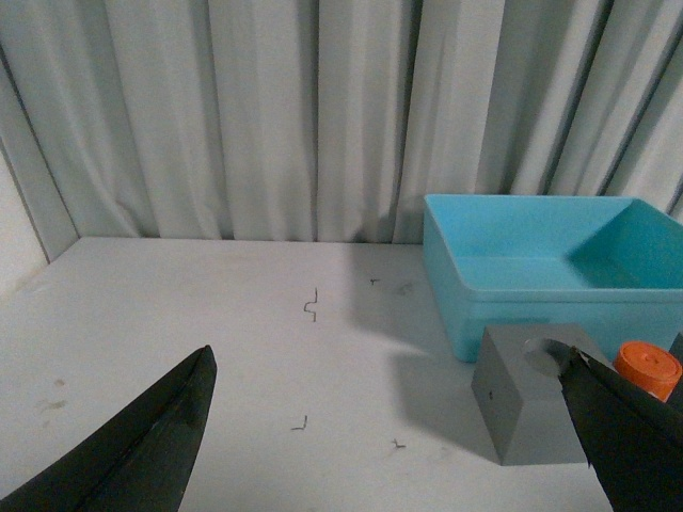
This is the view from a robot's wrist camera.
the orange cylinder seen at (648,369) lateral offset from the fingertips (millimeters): 247 right
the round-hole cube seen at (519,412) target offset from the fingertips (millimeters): 128 right, 192 down, 146 forward
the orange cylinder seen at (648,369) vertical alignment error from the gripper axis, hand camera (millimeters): 183 down
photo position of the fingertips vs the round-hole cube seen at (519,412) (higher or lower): higher
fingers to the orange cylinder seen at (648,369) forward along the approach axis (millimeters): 181
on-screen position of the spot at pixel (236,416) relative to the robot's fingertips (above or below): below
